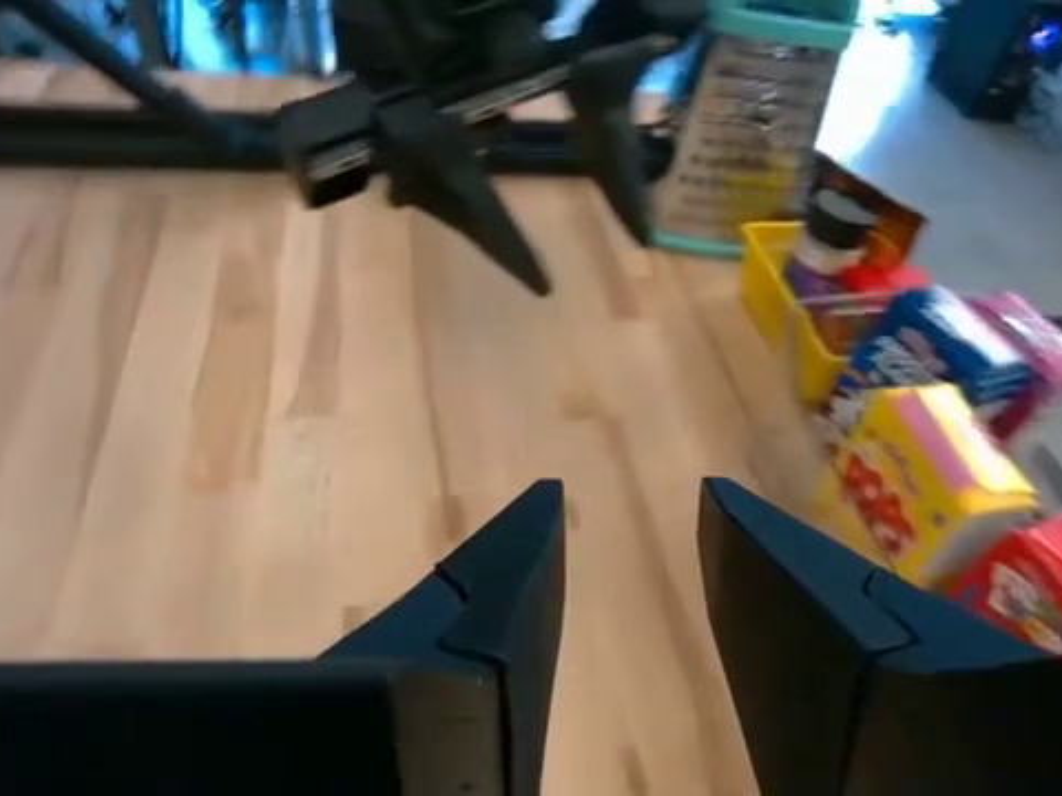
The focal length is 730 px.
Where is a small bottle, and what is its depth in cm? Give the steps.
Position in the image: (830, 246)
Edges: (809, 298), (848, 197)
Apparent size = √((848 - 809)² + (298 - 197)²) = 108 px
Real size ≈ 7.2 cm
Depth = focal length × real size / apparent size = 730 × 7.2 / 108 = 48.7 cm
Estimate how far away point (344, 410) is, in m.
0.45
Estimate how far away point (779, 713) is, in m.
0.08
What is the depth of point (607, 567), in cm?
40.1
